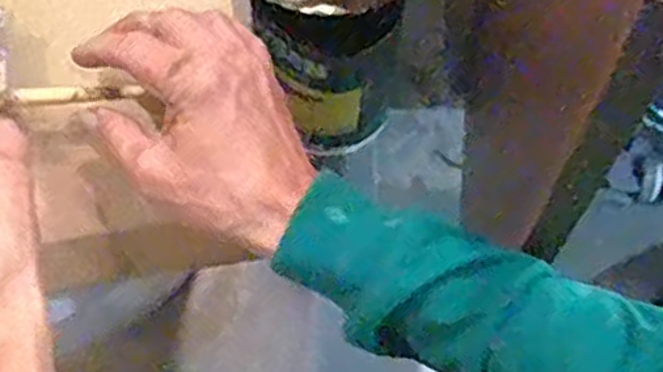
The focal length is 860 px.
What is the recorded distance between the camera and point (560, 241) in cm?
104.0

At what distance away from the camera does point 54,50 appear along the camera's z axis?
50.9 cm

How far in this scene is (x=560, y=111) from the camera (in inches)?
40.24

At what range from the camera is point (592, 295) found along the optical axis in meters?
0.399

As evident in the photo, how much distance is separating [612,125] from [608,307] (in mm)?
638

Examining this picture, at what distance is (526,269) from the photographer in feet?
1.338

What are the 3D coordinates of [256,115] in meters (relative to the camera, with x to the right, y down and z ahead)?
(-0.035, -0.032, 0.400)

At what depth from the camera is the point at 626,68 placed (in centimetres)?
98.9

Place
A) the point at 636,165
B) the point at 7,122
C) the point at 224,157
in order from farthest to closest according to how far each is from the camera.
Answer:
the point at 636,165 → the point at 7,122 → the point at 224,157

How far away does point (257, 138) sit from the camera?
397 mm

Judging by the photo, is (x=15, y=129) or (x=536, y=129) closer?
(x=15, y=129)

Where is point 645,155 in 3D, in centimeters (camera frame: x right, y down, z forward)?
(34.9, -3.2, 98.0)

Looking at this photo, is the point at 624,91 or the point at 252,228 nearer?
the point at 252,228

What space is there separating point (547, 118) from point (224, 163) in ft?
2.336

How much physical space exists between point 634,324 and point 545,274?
0.045 meters

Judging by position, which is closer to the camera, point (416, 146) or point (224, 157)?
point (224, 157)

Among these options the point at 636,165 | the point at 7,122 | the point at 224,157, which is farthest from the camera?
the point at 636,165

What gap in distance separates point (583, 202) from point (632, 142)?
0.087 m

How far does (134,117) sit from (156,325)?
476 millimetres

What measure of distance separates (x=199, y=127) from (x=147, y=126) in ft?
0.153

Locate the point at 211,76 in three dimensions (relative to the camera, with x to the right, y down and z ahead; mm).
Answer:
(-54, -49, 389)

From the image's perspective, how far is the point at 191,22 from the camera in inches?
17.07

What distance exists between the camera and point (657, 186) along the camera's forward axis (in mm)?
982
